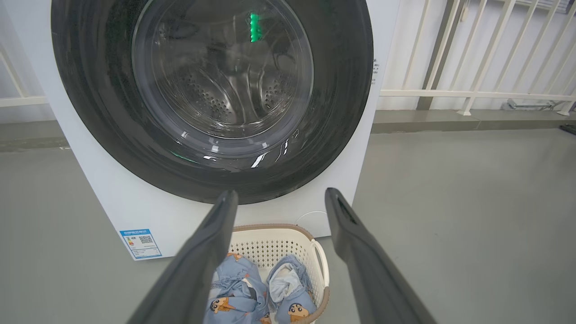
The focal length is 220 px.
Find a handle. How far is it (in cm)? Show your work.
Location: (317, 245)
Endpoints: (315, 240), (328, 283)
Size in the image = sqrt((328 - 315)^2 + (283 - 240)^2) = 45 px
Actual size ≈ 8.8 cm
Distance from the camera = focal length * actual size / size in the image = 220 * 8.8 / 45 = 43.0 cm
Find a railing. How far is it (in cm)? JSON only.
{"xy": [519, 80], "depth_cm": 146.6}
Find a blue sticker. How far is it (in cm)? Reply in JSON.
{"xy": [138, 239], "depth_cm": 51.6}
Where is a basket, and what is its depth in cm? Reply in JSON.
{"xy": [264, 242], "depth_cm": 54.2}
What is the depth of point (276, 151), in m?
0.451
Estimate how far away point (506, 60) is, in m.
1.371
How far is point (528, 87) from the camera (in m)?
1.521
